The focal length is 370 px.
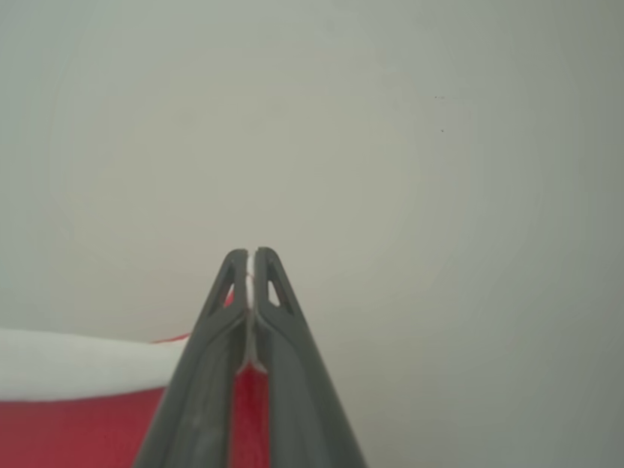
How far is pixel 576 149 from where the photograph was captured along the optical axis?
335 millimetres

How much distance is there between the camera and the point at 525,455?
0.37 meters

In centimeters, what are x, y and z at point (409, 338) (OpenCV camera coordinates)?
(9.4, 10.2, 36.4)

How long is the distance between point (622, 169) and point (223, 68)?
0.36 meters

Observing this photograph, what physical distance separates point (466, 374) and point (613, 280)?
147 mm

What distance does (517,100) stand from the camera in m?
0.34

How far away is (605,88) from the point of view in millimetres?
331

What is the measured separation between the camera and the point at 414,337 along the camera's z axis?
364mm

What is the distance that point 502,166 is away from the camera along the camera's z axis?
0.34 metres

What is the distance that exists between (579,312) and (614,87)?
7.57 inches

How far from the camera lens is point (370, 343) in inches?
14.43

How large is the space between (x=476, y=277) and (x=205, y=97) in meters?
0.31

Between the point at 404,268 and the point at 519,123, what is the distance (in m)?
0.16

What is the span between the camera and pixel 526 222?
343 mm

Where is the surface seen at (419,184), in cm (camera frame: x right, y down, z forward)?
(9.8, -4.6, 35.4)

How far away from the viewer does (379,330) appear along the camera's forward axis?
36.6 cm

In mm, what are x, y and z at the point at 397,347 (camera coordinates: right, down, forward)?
(84, 111, 365)

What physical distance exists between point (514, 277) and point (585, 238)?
2.50 inches
